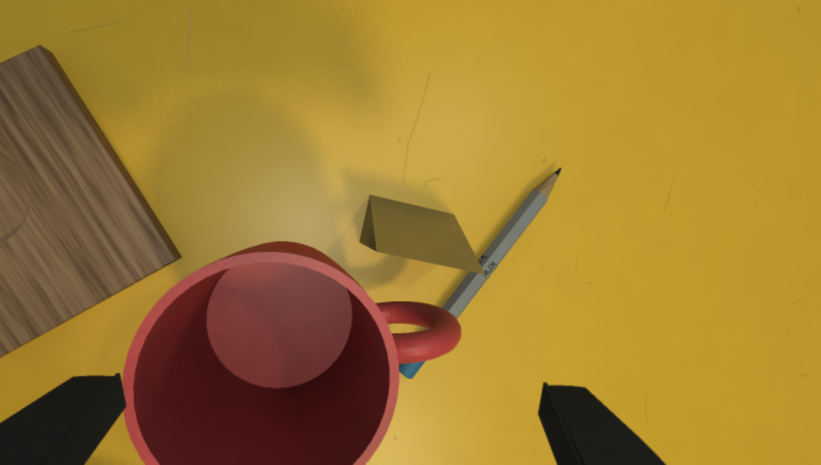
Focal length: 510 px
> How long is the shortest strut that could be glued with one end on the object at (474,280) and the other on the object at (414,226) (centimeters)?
1.2
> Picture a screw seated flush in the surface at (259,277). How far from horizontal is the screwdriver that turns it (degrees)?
90
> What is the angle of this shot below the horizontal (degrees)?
78
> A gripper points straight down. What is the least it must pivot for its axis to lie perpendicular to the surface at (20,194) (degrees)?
0
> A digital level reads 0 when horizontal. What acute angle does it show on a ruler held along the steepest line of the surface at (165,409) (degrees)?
89
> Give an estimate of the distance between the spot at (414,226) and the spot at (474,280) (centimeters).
4.7
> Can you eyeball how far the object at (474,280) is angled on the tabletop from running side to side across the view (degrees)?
51
